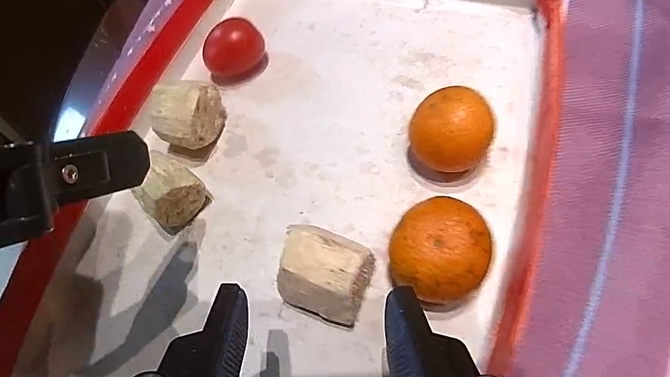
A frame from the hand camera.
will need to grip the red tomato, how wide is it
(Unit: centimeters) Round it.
3 centimetres
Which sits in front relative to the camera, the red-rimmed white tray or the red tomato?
the red-rimmed white tray
